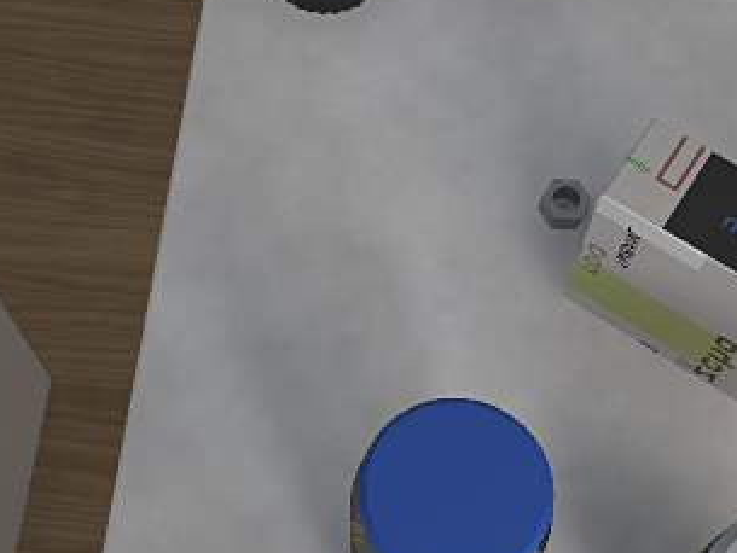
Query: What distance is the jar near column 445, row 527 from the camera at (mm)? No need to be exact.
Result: 330 millimetres
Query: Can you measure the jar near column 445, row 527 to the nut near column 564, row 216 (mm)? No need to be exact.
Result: 224 millimetres
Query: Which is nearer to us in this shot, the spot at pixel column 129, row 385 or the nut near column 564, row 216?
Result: the nut near column 564, row 216
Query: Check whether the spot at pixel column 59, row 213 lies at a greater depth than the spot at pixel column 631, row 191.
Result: yes
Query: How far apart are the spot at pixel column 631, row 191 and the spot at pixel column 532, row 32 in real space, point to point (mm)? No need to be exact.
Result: 161 millimetres
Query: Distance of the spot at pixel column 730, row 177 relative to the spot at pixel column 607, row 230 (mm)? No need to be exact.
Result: 49 millimetres
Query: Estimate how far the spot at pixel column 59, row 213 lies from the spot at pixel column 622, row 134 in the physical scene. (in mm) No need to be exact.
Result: 1160 millimetres
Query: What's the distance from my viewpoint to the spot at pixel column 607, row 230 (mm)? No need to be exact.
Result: 455 millimetres
